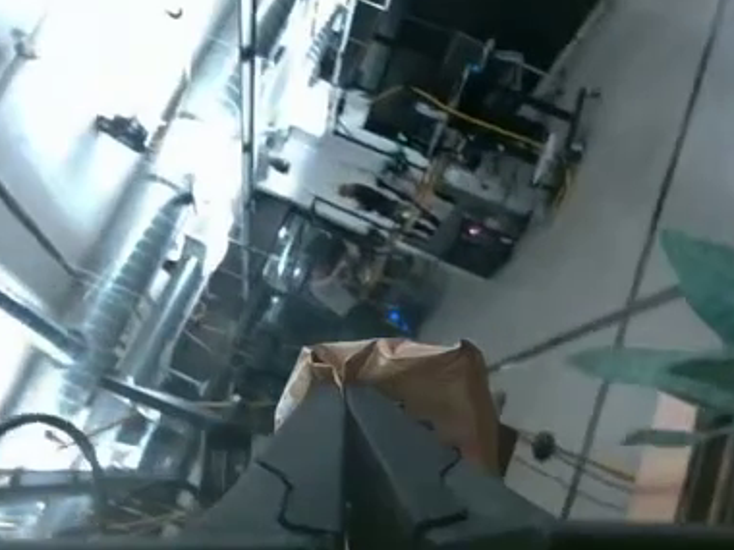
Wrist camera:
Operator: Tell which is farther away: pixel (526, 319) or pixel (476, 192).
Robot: Pixel (476, 192) is the farther one.
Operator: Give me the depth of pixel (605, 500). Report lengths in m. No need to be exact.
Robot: The depth is 2.4 m.
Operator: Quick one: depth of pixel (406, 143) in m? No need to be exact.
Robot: 5.2 m.
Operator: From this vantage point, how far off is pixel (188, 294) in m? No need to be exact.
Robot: Maybe 5.0 m.
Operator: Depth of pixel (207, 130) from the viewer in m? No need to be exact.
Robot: It's about 4.9 m away.
